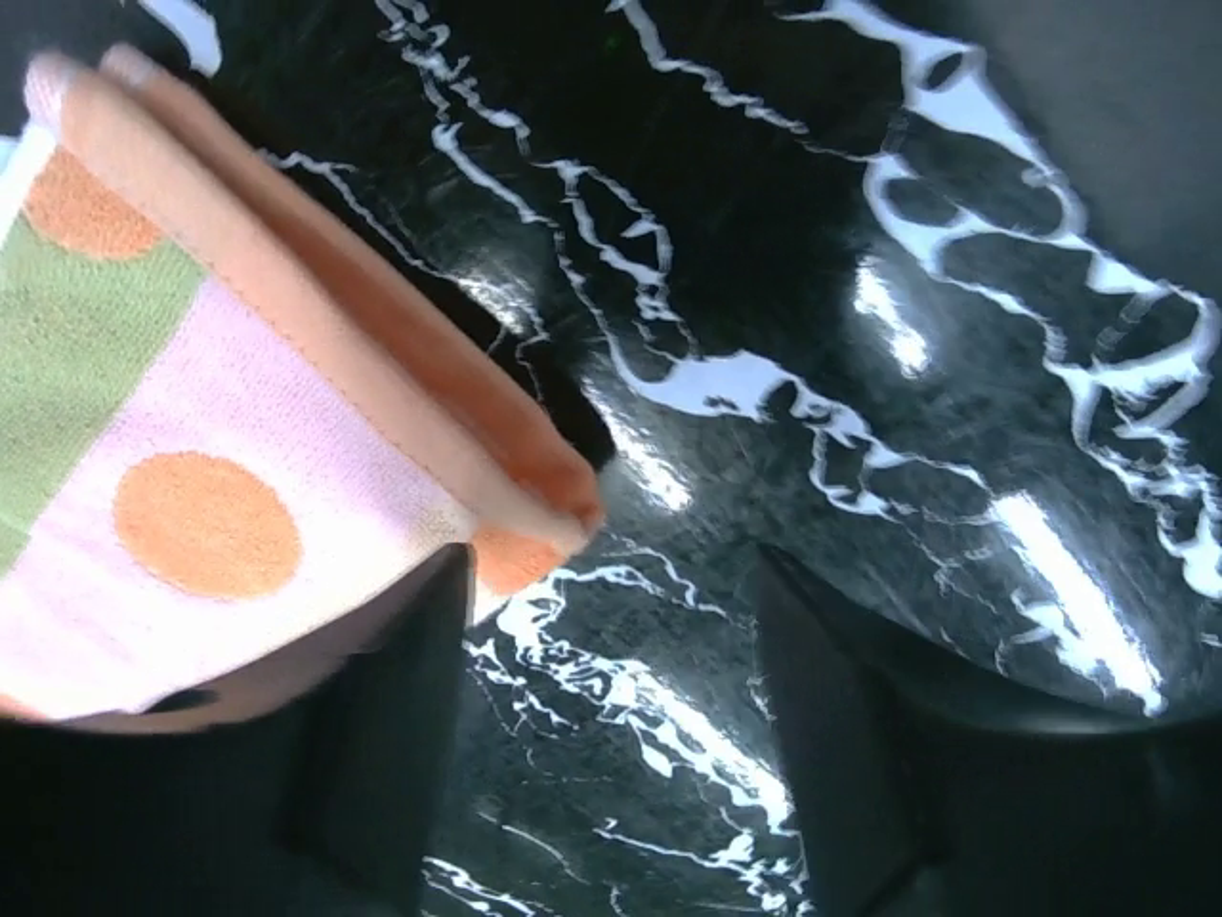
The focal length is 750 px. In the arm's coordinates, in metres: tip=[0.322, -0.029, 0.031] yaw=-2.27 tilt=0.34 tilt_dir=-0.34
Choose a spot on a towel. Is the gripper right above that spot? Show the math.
Towel: at (249, 428)
Where the gripper would land: (622, 501)
Error right in the picture ≈ -0.078 m
Error up in the picture ≈ 0.021 m
Picture right, in the arm's axes = (cos(yaw), sin(yaw)) = (cos(-2.27), sin(-2.27)) = (-0.644, -0.765)
Picture up, in the arm's axes = (-sin(yaw), cos(yaw)) = (0.765, -0.644)
Move = error right · picture right + error up · picture up = -0.078 · (-0.644, -0.765) + 0.021 · (0.765, -0.644) = (0.066, 0.046) m
Target = tip + move = (0.322, -0.029) + (0.066, 0.046) = (0.388, 0.017) m
Length of the move = √(0.066² + 0.046²) = 0.080 m
Lined up (within 0.02 m)? 0.080 ≥ 0.02, so no
